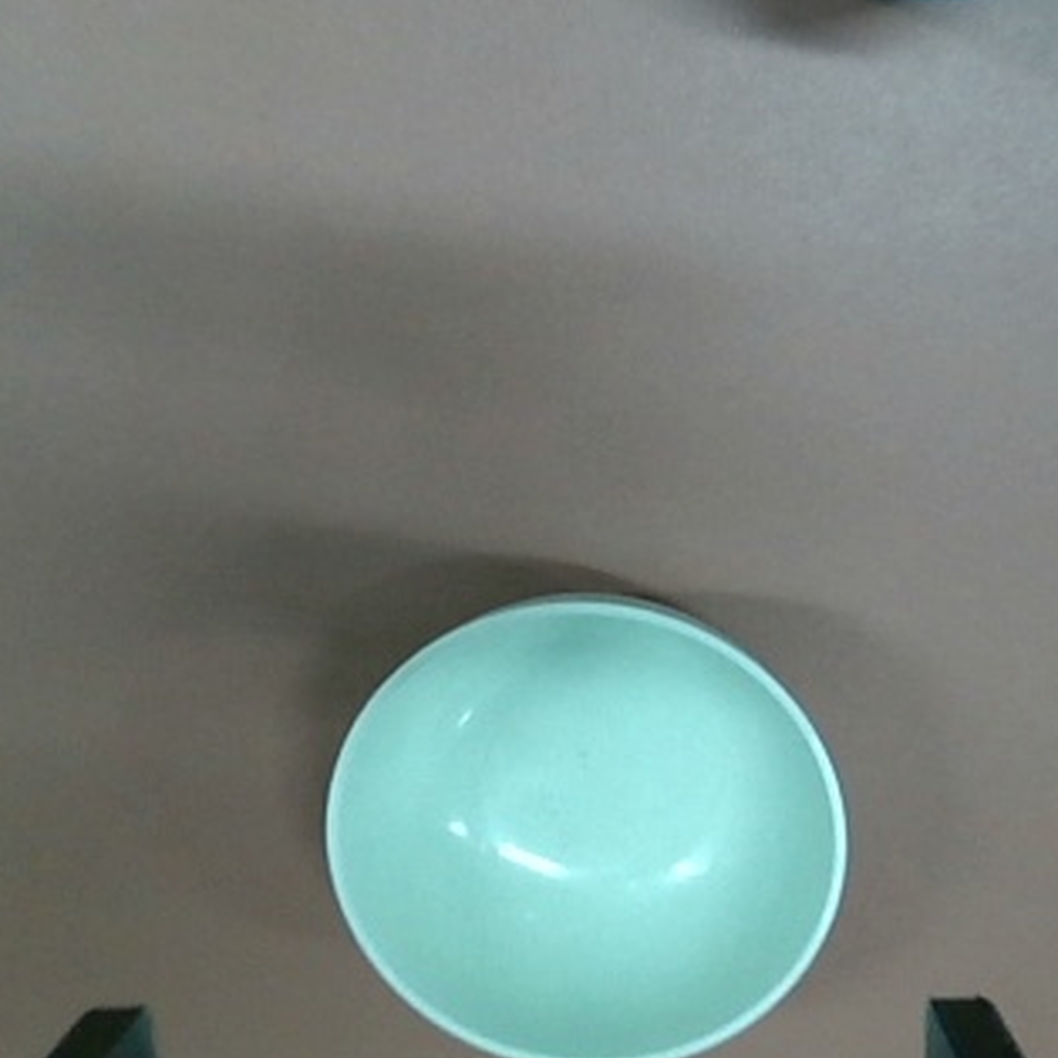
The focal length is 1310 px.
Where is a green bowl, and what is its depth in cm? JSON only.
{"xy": [591, 833], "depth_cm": 38.5}
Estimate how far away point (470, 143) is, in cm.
34.0
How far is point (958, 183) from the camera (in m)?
0.34
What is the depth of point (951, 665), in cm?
37.3
